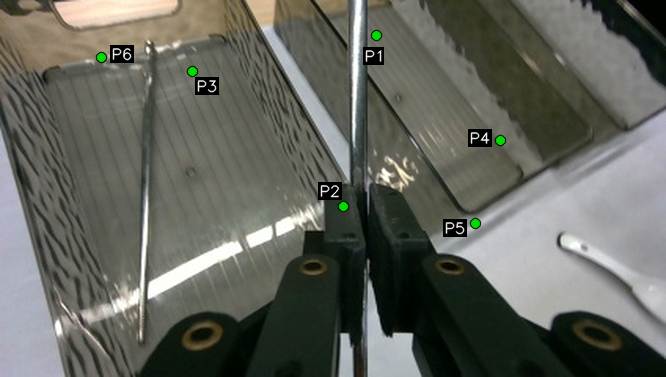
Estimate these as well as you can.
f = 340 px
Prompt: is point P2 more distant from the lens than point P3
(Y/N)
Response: N

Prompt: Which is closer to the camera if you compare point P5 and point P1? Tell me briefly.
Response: For point P5 versus point P1, closer to the camera is point P5.

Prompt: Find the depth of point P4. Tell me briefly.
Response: Seen from the camera, point P4 lies at a depth of 0.34 meters.

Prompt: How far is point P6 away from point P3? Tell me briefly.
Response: The real-world distance between point P6 and point P3 is approximately 0.07 meters.

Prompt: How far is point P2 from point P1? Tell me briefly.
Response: Point P1 lies at a distance from point P2 of about 0.33 meters.

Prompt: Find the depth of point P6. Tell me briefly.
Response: The range from the camera to point P6 is 0.28 meters.

